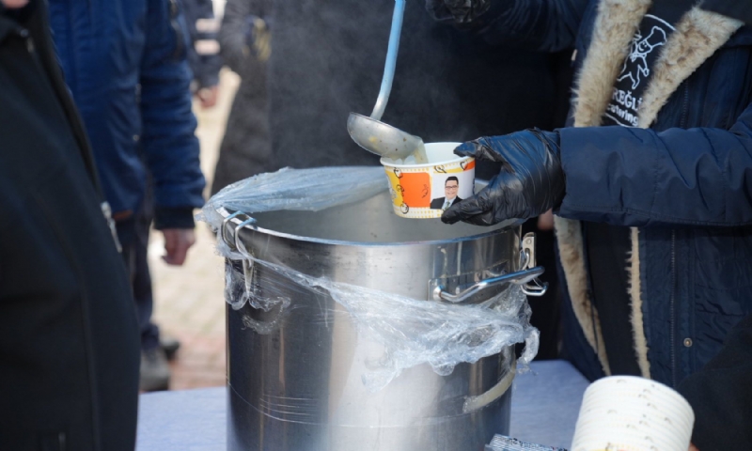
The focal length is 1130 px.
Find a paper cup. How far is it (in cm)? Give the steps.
Position in the image: (430, 181)
Endpoints: (392, 196), (475, 164)
Apparent size = sqrt((475 - 392)**2 + (196 - 164)**2) = 89 px
True size ~ 10.6 cm
Distance from the camera = focal length * true size / apparent size = 1130 * 10.6 / 89 = 134.6 cm
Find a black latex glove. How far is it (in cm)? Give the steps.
Position in the image: (513, 179)
Endpoints: (446, 223), (558, 146)
Apparent size = sqrt((558 - 446)**2 + (223 - 146)**2) = 136 px
True size ~ 15.9 cm
Distance from the camera = focal length * true size / apparent size = 1130 * 15.9 / 136 = 132.1 cm
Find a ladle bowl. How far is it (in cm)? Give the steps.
Position in the image: (382, 137)
Endpoints: (347, 124), (416, 149)
Apparent size = sqrt((416 - 347)**2 + (149 - 124)**2) = 73 px
True size ~ 9.2 cm
Distance from the camera = focal length * true size / apparent size = 1130 * 9.2 / 73 = 142.4 cm
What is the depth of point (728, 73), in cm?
140.8
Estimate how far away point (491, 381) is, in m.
1.343
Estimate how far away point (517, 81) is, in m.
1.914
